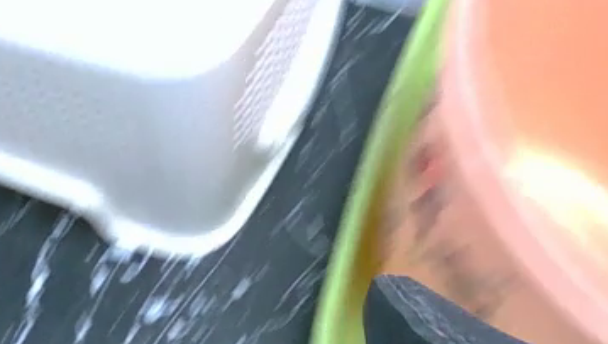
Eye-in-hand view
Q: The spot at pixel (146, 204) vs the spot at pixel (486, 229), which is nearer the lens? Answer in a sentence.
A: Between the spot at pixel (146, 204) and the spot at pixel (486, 229), the one closer to the camera is the spot at pixel (486, 229).
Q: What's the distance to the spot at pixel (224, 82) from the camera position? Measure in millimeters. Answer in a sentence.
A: Relative to the camera, the spot at pixel (224, 82) sits at a depth of 341 mm.
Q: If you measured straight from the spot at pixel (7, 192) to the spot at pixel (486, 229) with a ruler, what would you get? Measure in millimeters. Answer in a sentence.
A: Going straight from the spot at pixel (7, 192) to the spot at pixel (486, 229) covers 343 mm.
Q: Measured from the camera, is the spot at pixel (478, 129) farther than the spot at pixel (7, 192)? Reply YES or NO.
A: NO
